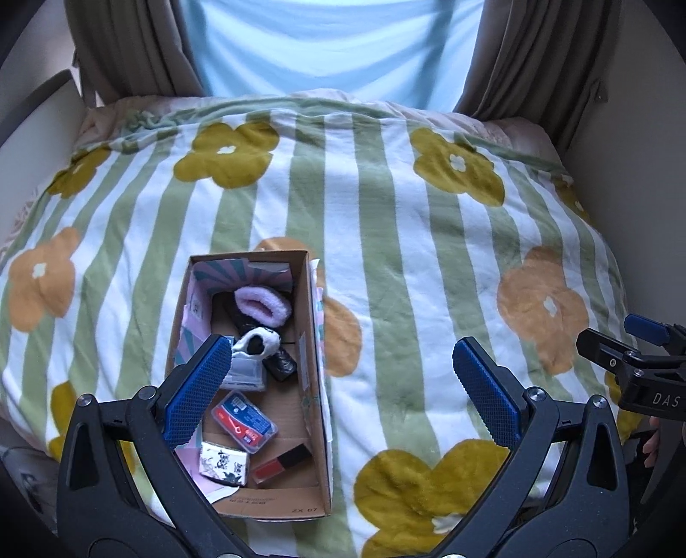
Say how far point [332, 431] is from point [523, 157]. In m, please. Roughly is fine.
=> 1.01 meters
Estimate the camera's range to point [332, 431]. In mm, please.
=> 314 millimeters
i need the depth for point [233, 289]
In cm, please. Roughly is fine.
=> 41 centimeters
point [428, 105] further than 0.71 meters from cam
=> yes
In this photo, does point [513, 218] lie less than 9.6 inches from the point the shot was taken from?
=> no
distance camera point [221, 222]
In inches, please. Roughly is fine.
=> 19 inches
